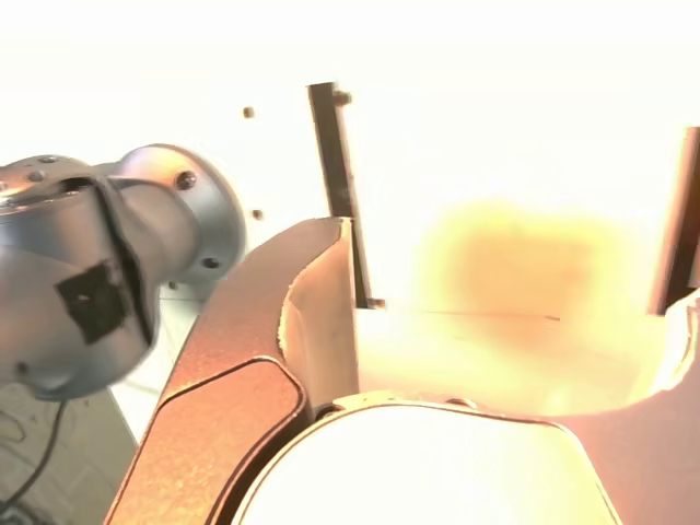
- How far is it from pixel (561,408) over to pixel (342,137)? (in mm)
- About 236mm apart.
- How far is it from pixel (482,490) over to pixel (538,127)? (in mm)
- About 213mm apart.
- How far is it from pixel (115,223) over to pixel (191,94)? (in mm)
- About 99mm apart.
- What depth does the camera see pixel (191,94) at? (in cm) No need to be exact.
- Close to 27cm.
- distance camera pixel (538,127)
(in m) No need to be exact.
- Close to 0.22m.
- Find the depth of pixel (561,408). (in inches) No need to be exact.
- The camera is 12in from pixel (561,408).
